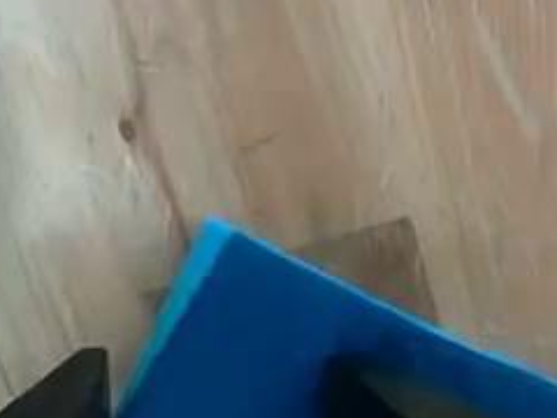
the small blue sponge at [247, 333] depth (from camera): 0.098 meters
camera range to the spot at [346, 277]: 0.105 meters
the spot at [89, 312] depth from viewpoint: 0.101 meters
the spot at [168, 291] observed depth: 0.102 meters
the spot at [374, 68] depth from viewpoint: 0.102 meters
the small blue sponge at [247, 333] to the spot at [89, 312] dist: 0.022 meters
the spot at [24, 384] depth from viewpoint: 0.101 meters
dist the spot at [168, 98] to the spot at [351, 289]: 0.034 meters
